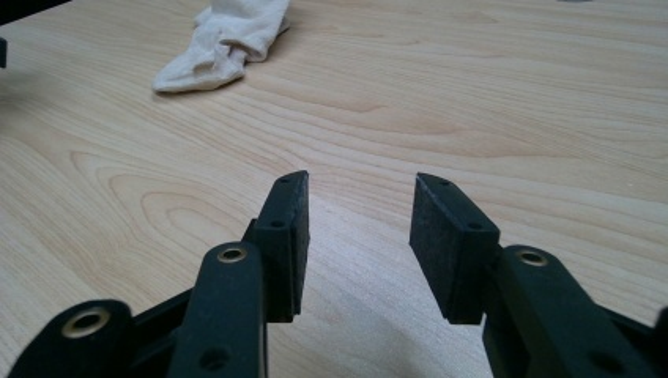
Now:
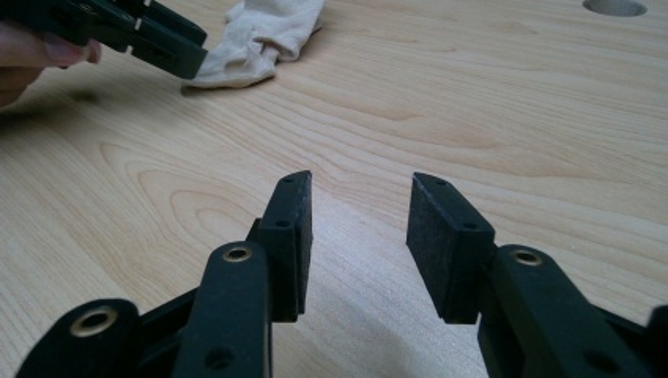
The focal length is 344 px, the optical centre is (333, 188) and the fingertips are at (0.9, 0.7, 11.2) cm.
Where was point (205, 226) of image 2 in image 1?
[176, 225]
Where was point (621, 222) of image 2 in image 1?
[572, 195]
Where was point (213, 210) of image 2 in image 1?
[183, 209]
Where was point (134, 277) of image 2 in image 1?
[106, 278]
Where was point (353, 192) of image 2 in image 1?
[319, 183]
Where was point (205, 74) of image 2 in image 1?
[174, 79]
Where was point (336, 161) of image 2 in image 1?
[303, 155]
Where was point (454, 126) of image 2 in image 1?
[417, 115]
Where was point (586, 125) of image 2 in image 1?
[542, 106]
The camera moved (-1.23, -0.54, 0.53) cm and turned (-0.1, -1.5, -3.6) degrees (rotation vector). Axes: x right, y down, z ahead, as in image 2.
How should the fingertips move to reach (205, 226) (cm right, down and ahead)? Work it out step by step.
Match in image 1: (176, 225)
Lens distortion: small
Corrected for the turn = (176, 225) rotated by (0.1, 1.5, 3.6) degrees = (185, 214)
Shift in x = 185 - 205 = -20 px
Pixels from centre = 185 - 333 = -148 px
Depth = (focal length * move right - pixels from centre * move ahead) / shift = (344 * (-1.23) - (-148) * 0.53) / (-20) = (-423.12 - (-78.44)) / (-20) = -344.68 / (-20) = 17.2 cm
Right of the camera = (x - centre x) * depth / focal length = (205 - 333) * 17.2 / 344 = -6.4 cm
Down from the camera = (y - centre y) * depth / focal length = (226 - 188) * 17.2 / 344 = 1.9 cm
Offset = (right, down, depth) - fingertips = (-6.4, 1.9, 17.2) - (0.9, 0.7, 11.2) = (-7.3, 1.2, 6.0) cm
Between the fingers? no
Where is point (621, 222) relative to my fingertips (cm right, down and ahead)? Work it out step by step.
Match in image 1: (572, 195)
Lens distortion: small
Corrected for the turn = (572, 195) rotated by (0.1, 1.5, 3.6) degrees = (585, 210)
Shift in x = 585 - 621 = -36 px
Pixels from centre = 585 - 333 = 252 px
Depth = (focal length * move right - pixels from centre * move ahead) / shift = (344 * (-1.23) - 252 * 0.53) / (-36) = (-423.12 - 133.56) / (-36) = -556.68 / (-36) = 15.5 cm
Right of the camera = (x - centre x) * depth / focal length = (621 - 333) * 15.5 / 344 = 13.0 cm
Down from the camera = (y - centre y) * depth / focal length = (222 - 188) * 15.5 / 344 = 1.5 cm
Offset = (right, down, depth) - fingertips = (13.0, 1.5, 15.5) - (0.9, 0.7, 11.2) = (12.1, 0.8, 4.3) cm
Between the fingers? no
